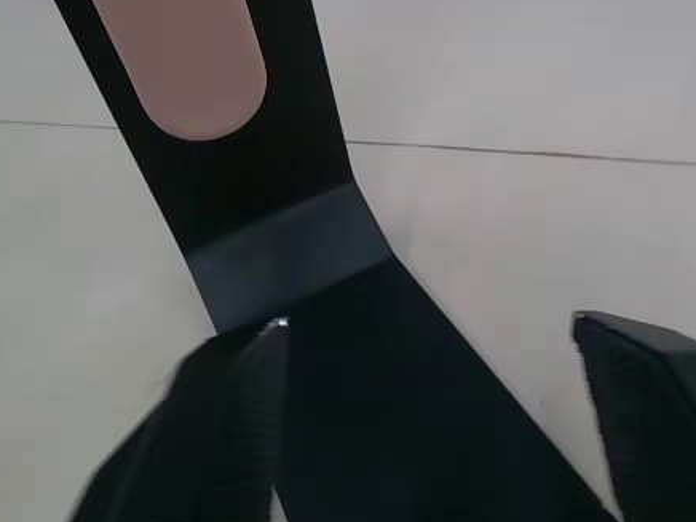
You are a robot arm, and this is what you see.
<question>Out of pixel column 109, row 43 and pixel column 337, row 227, which is closer in?</question>
<answer>Of the two, pixel column 109, row 43 and pixel column 337, row 227, the one nearest the camera is pixel column 109, row 43.</answer>
<question>Is it pixel column 276, row 383 or pixel column 296, row 307 that's closer to the camera?</question>
<answer>Depth-wise, of pixel column 276, row 383 and pixel column 296, row 307, the nearer is pixel column 276, row 383.</answer>
<question>quick check: pixel column 192, row 270 or pixel column 272, row 409 closer to cam?</question>
<answer>Looking at pixel column 192, row 270 and pixel column 272, row 409, what sits nearer the lens is pixel column 272, row 409.</answer>
<question>Depth reading at pixel column 613, row 487? Give it in cm.</question>
<answer>The depth at pixel column 613, row 487 is 8.8 cm.</answer>
<question>Checking: how far is pixel column 272, row 409 from pixel column 276, row 383? Give it in cm.</question>
<answer>Going straight from pixel column 272, row 409 to pixel column 276, row 383 covers 0.4 cm.</answer>
